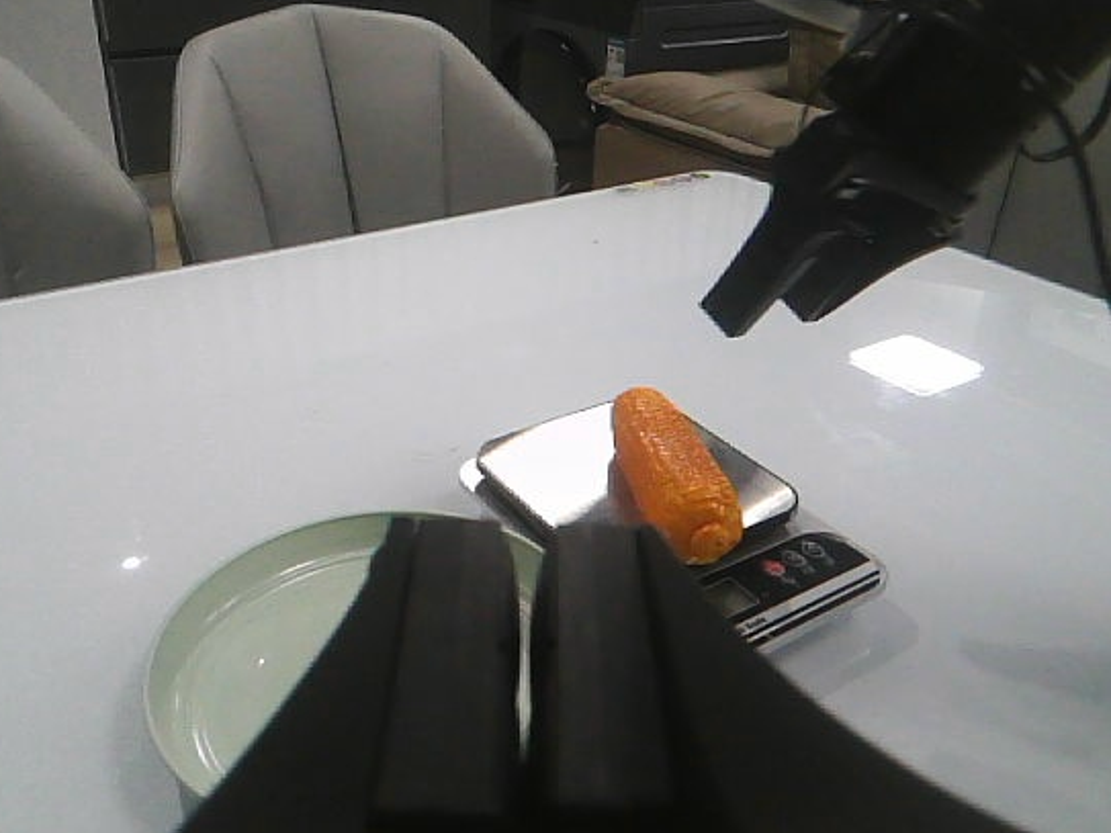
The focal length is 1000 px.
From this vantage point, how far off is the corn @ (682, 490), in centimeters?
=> 47.1 cm
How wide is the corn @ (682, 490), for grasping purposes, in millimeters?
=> 43 mm
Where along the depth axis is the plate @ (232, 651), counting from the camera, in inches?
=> 18.1 in
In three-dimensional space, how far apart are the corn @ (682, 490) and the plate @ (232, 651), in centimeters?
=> 22.0 cm
